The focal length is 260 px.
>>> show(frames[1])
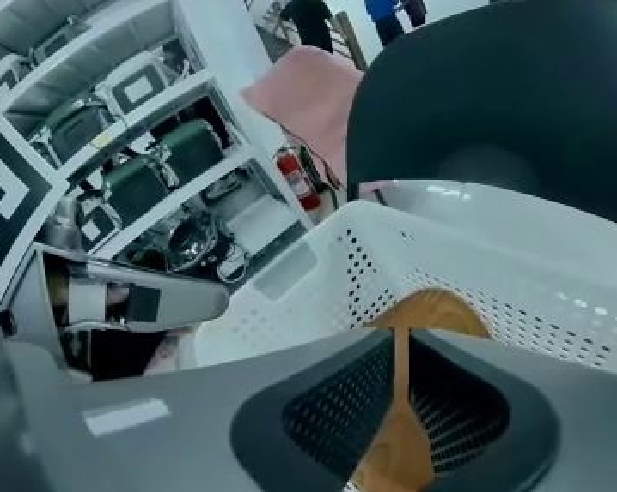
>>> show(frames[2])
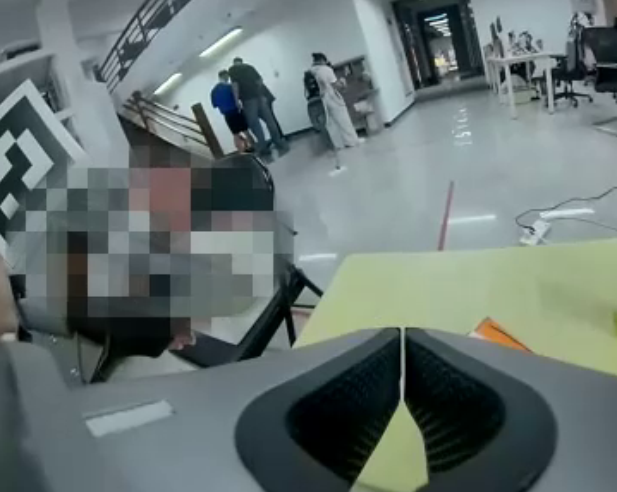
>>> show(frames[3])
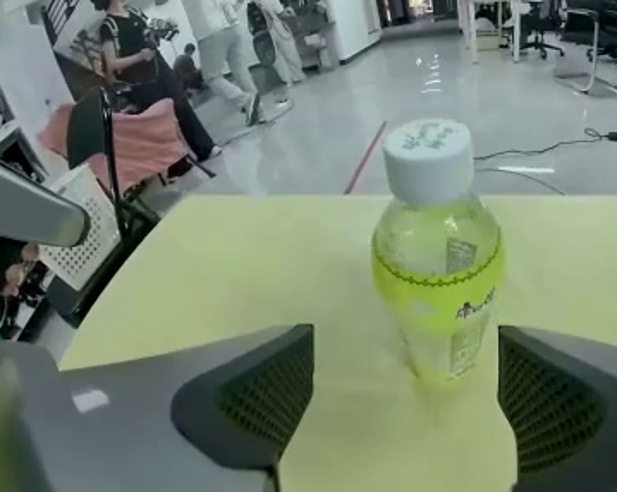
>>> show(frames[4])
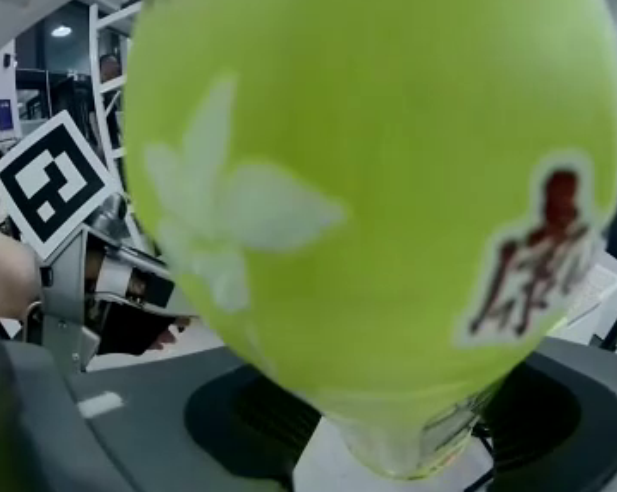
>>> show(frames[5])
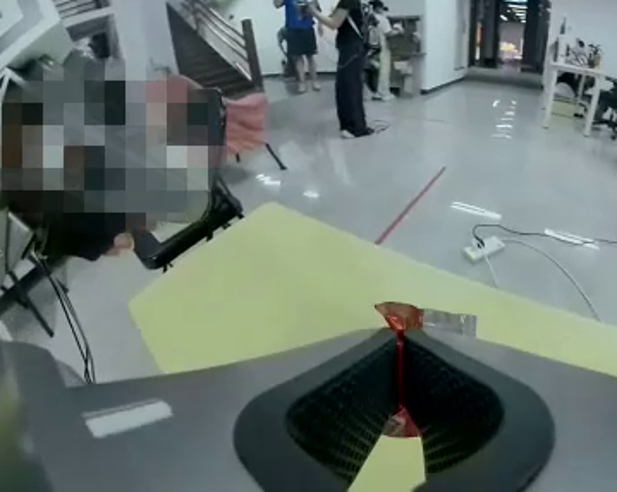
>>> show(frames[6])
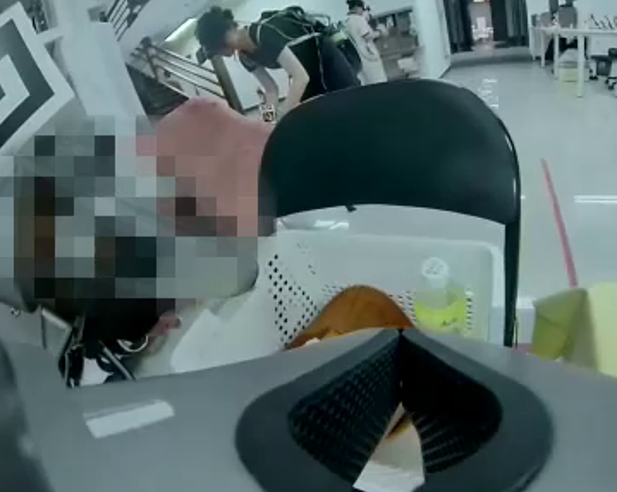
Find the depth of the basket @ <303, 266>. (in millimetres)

The distance between the camera and the basket @ <303, 266> comes out to 469 mm.

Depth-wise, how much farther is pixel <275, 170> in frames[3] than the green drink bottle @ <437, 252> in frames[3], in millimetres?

The front-to-back separation from the green drink bottle @ <437, 252> in frames[3] back to pixel <275, 170> in frames[3] is 1517 mm.

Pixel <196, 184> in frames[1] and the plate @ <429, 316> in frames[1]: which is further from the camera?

Looking at pixel <196, 184> in frames[1] and the plate @ <429, 316> in frames[1], the one further back is pixel <196, 184> in frames[1].

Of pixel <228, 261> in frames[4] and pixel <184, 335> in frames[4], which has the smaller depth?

Checking pixel <228, 261> in frames[4] against pixel <184, 335> in frames[4], the one with less depth is pixel <228, 261> in frames[4].

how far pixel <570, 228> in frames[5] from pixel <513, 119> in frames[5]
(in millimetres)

In the real scene, pixel <570, 228> in frames[5] and pixel <513, 119> in frames[5] are separated by 2113 mm, point to point.

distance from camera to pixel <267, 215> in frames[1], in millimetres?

The distance between the camera and pixel <267, 215> in frames[1] comes out to 1703 mm.

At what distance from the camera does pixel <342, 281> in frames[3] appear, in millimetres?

The photo places pixel <342, 281> in frames[3] at a depth of 318 mm.

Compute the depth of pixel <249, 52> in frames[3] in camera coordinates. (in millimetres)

The depth of pixel <249, 52> in frames[3] is 3885 mm.

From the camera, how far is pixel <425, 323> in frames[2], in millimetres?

Relative to the camera, pixel <425, 323> in frames[2] sits at a depth of 458 mm.

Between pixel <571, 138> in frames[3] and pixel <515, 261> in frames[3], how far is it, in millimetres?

The segment joining pixel <515, 261> in frames[3] and pixel <571, 138> in frames[3] has a length of 1316 mm.

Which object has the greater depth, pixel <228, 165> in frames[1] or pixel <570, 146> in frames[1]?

Between pixel <228, 165> in frames[1] and pixel <570, 146> in frames[1], the more distant from the lens is pixel <228, 165> in frames[1].

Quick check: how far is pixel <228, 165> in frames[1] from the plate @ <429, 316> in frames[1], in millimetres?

Straight-line distance, pixel <228, 165> in frames[1] to the plate @ <429, 316> in frames[1]: 1240 mm.

